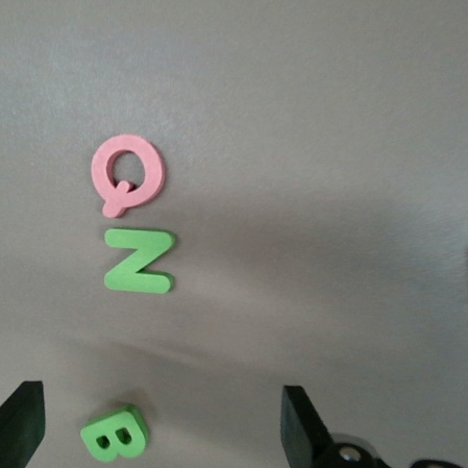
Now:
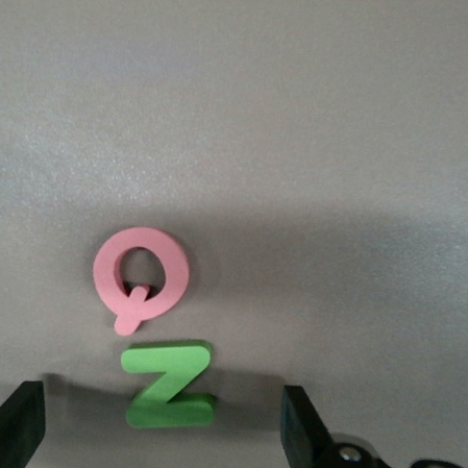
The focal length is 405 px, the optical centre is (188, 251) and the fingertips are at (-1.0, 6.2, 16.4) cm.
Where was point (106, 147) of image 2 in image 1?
[112, 70]
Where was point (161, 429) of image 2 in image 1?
[129, 292]
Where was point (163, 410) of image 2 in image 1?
[132, 276]
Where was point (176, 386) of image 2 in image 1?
[144, 260]
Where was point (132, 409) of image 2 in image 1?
[109, 274]
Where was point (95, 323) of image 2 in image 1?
[88, 209]
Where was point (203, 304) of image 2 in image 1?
[173, 203]
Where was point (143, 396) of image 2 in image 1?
[118, 266]
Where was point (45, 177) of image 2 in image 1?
[63, 89]
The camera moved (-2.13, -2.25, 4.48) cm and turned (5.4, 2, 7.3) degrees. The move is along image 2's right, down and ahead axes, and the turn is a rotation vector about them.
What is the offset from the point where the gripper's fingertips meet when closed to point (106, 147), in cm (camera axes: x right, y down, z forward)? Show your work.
In image 1: (112, 70)
Lens distortion: small
Corrected for the turn = (112, 70) rotated by (-5.4, -2, -7.3) degrees = (81, 124)
Shift in x = 81 - 106 = -25 px
Pixels from centre = 81 - 188 = -107 px
Depth = (focal length * move right - pixels from centre * move ahead) / shift = (405 * (-2.13) - (-107) * 4.48) / (-25) = (-862.65 - (-479.36)) / (-25) = -383.29 / (-25) = 15.3 cm
Right of the camera = (x - centre x) * depth / focal length = (106 - 188) * 15.3 / 405 = -3.1 cm
Down from the camera = (y - centre y) * depth / focal length = (147 - 251) * 15.3 / 405 = -3.9 cm
Offset = (right, down, depth) - fingertips = (-3.1, -3.9, 15.3) - (-1.0, 6.2, 16.4) = (-2.1, -10.1, -1.1) cm
Is that point where the fingertips would close? no
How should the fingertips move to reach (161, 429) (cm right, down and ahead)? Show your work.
In image 1: (129, 292)
Lens distortion: small
Corrected for the turn = (129, 292) rotated by (-5.4, -2, -7.3) degrees = (122, 340)
Shift in y = 340 - 429 = -89 px
Pixels from centre = 340 - 251 = 89 px
Depth = (focal length * move down - pixels from centre * move ahead) / shift = (405 * (-2.25) - 89 * 4.48) / (-89) = (-911.25 - 398.72) / (-89) = -1309.97 / (-89) = 14.7 cm
Right of the camera = (x - centre x) * depth / focal length = (161 - 188) * 14.7 / 405 = -1.0 cm
Down from the camera = (y - centre y) * depth / focal length = (429 - 251) * 14.7 / 405 = 6.5 cm
Offset = (right, down, depth) - fingertips = (-1.0, 6.5, 14.7) - (-1.0, 6.2, 16.4) = (0.0, 0.3, -1.7) cm
Is that point where the fingertips would close? yes
